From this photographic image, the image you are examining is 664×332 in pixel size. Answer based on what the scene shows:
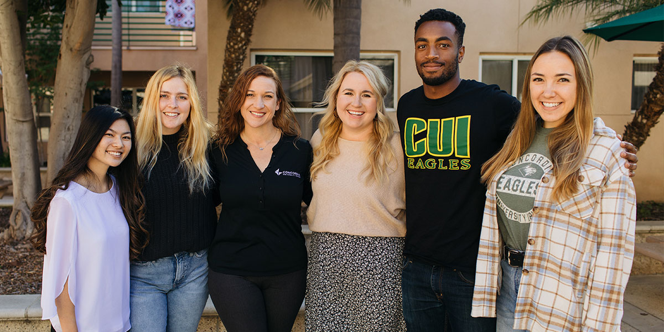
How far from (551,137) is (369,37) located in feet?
19.1

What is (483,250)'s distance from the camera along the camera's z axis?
2.30m

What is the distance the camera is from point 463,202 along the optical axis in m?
2.46

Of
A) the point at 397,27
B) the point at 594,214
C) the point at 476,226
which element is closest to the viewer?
the point at 594,214

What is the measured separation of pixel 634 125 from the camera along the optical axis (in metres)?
6.78

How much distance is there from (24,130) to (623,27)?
275 inches

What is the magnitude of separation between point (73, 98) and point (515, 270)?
507cm

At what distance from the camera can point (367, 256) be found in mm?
2672

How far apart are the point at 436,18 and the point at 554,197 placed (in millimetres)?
1205

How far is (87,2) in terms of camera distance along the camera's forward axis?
4.86 m

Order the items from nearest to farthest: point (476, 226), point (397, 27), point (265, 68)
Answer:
point (476, 226)
point (265, 68)
point (397, 27)

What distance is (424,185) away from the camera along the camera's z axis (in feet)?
8.41

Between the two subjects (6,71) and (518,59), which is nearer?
(6,71)

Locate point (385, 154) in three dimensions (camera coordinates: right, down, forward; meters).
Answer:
(0.33, -0.07, 2.76)

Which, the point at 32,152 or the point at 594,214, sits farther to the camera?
the point at 32,152

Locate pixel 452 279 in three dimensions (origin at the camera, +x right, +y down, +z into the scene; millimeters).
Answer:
(663, 621, 2457)

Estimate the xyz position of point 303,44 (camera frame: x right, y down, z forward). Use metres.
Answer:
(-0.48, -2.05, 7.56)

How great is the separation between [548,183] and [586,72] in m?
0.55

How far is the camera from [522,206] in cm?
218

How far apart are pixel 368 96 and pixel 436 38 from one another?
0.52m

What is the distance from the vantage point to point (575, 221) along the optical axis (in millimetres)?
2020

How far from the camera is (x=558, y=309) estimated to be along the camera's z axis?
2068 millimetres

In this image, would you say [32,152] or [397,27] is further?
[397,27]
